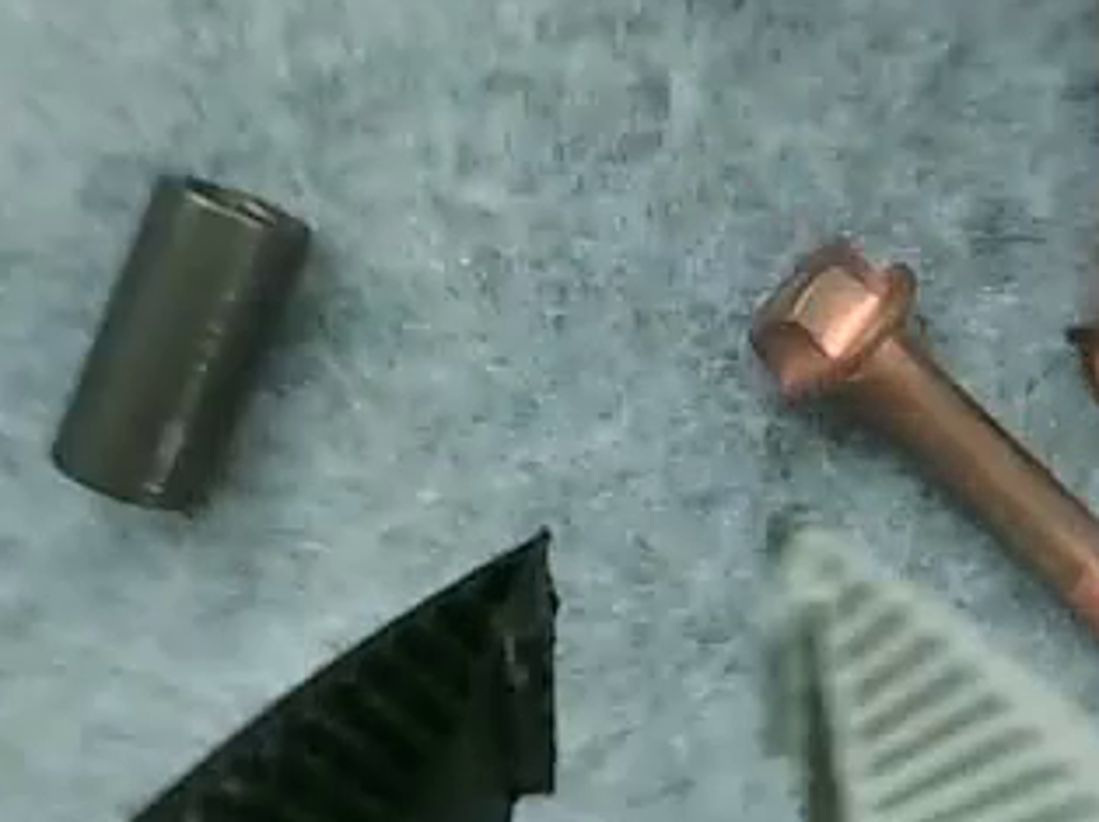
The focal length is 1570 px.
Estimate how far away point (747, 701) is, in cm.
18.5
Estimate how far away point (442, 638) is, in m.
0.121
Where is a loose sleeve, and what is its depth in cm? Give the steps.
Position in the image: (180, 348)
Opposite edges: (119, 497), (243, 192)
Apparent size = √((243 - 119)² + (497 - 192)²) = 329 px
Real size ≈ 3.5 cm
Depth = focal length × real size / apparent size = 1570 × 3.5 / 329 = 16.7 cm
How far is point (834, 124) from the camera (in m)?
0.179
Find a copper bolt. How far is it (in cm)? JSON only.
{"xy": [1009, 501], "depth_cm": 17.5}
